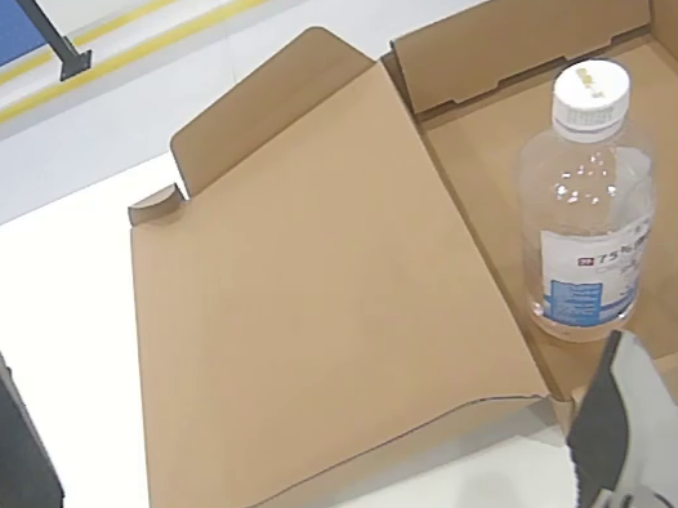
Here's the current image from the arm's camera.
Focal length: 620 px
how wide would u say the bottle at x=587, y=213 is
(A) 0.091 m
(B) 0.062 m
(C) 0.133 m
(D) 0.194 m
B
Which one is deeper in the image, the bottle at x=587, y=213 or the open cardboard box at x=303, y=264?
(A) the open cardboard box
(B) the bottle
A
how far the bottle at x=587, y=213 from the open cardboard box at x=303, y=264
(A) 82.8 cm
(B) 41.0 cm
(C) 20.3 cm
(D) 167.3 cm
C
